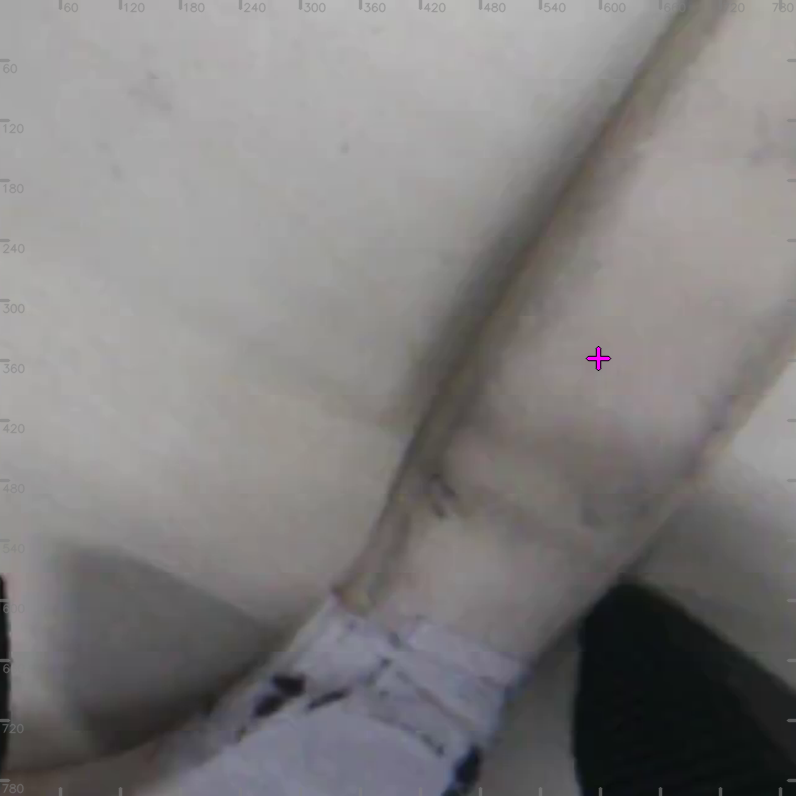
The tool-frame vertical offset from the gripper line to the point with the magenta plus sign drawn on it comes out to 3.6 centimetres up.
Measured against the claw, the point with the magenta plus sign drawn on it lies right.
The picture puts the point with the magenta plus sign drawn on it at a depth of 10.5 centimetres.
